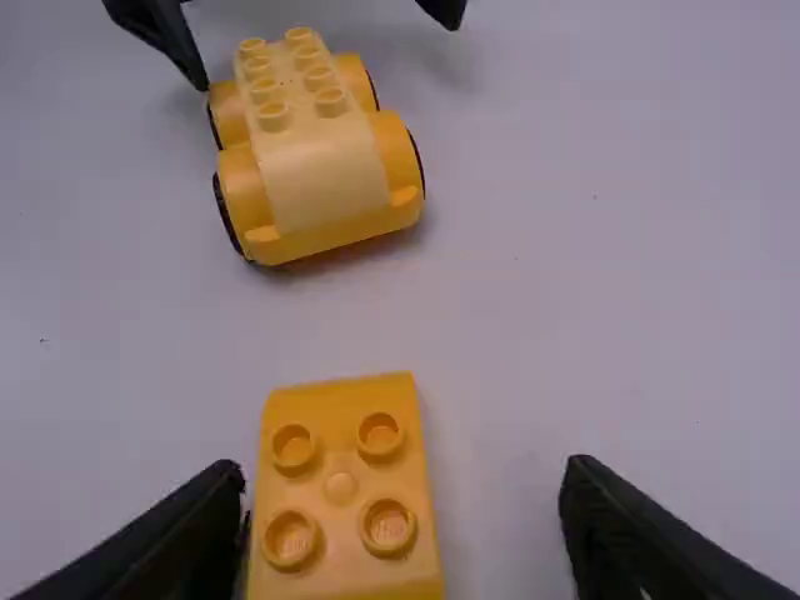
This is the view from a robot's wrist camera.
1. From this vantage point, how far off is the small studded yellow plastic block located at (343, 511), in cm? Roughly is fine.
9 centimetres
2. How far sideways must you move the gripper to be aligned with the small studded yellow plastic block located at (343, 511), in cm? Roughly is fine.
left 1 centimetre
